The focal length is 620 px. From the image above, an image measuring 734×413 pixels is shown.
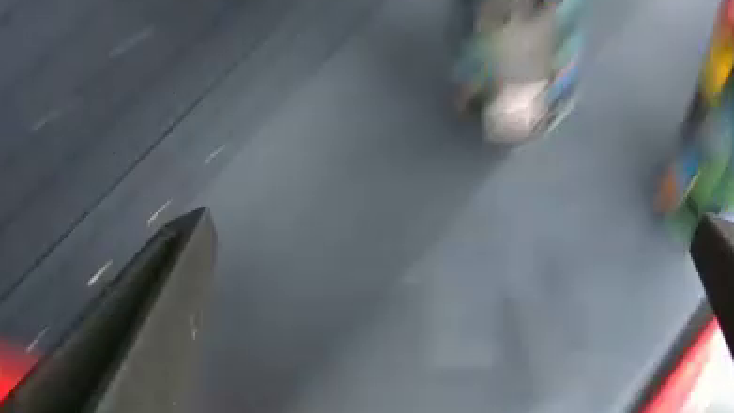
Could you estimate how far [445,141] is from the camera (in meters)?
0.385

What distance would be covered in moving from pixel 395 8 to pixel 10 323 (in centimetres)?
32.3

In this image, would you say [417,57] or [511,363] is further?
[417,57]

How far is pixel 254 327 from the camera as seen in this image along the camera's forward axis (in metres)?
0.361

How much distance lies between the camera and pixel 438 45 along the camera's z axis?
42.2 cm

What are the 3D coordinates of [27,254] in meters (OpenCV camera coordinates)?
(-0.191, 0.028, 0.356)

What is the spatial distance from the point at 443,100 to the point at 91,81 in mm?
205

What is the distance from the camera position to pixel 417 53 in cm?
42.4

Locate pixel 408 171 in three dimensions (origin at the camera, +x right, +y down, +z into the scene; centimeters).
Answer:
(2.7, -2.1, 38.3)

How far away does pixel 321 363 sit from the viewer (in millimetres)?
338

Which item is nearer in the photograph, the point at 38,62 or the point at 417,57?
the point at 38,62

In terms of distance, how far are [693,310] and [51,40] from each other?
0.343 metres

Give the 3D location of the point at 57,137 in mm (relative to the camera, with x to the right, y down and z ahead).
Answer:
(-163, -35, 337)

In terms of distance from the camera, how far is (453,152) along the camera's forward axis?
379 mm

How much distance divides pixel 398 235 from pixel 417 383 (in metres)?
0.090

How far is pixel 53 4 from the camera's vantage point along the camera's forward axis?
0.305 metres

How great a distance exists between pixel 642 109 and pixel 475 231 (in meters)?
0.123

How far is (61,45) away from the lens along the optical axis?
31.6 cm

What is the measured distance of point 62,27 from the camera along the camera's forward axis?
31.3 centimetres

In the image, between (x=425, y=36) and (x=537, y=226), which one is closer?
(x=537, y=226)
